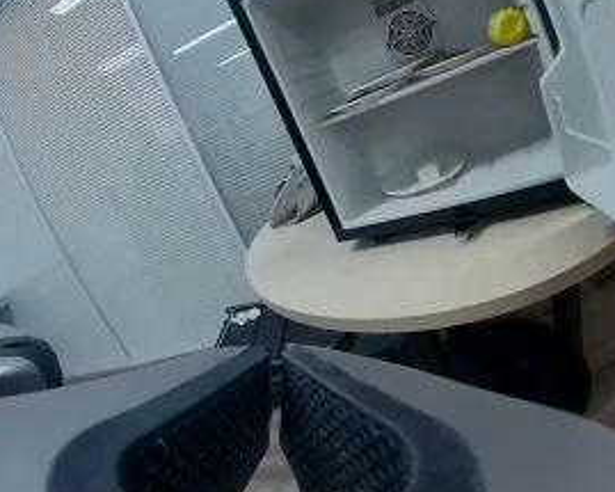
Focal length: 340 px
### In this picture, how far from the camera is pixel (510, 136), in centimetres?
56 centimetres

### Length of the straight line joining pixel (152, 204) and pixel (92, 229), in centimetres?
44 centimetres

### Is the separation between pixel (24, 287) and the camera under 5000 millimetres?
yes

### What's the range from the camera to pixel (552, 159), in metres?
0.44 metres

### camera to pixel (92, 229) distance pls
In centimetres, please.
177 centimetres

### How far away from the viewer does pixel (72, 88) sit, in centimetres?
146 centimetres

